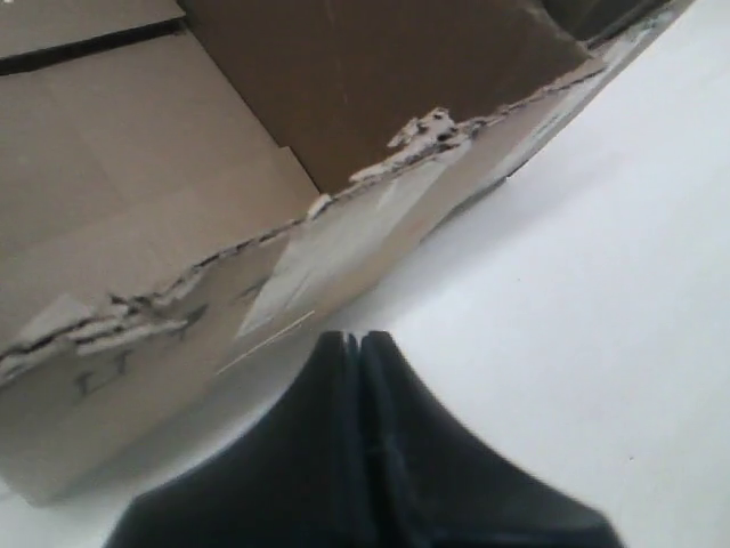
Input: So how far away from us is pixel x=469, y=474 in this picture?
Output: Around 6.6 cm.
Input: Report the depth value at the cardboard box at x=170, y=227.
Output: Around 31.4 cm.
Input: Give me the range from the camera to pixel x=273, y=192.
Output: Around 34.6 cm.
